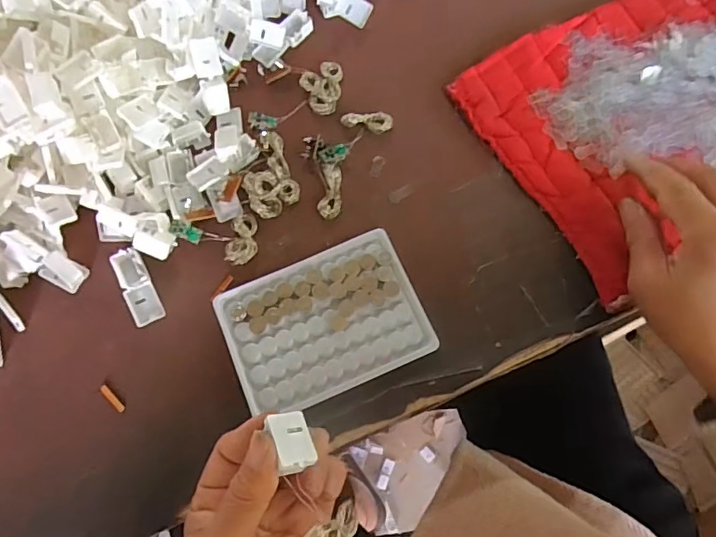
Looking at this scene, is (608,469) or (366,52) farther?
(608,469)

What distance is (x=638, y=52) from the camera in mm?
402

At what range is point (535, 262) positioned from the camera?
36.5 centimetres

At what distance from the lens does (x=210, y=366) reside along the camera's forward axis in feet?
1.125

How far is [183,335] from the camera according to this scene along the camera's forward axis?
352mm

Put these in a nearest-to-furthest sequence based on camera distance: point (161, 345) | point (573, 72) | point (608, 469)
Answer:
1. point (161, 345)
2. point (573, 72)
3. point (608, 469)

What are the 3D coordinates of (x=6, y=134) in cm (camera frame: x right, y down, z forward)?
(-22.0, -8.4, 32.3)

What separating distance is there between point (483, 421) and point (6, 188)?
464mm

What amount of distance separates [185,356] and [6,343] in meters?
0.125

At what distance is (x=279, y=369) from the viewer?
1.128 feet

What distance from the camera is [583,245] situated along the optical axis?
36.0 cm

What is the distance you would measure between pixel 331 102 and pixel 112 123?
159 mm

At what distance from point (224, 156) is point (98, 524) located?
0.256 metres

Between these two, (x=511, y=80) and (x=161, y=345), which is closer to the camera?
(x=161, y=345)

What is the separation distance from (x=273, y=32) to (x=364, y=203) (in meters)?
0.160

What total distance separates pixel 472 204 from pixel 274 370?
0.185 metres

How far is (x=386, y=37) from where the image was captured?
0.430 m

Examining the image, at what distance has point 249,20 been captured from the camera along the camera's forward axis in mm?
406

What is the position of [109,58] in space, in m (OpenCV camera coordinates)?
(-0.175, -0.148, 0.362)

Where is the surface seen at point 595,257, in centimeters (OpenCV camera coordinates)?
(16.4, -0.7, 35.6)

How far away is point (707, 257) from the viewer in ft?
0.933

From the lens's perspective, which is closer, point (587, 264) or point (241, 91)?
point (587, 264)

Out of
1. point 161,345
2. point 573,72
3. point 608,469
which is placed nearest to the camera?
point 161,345
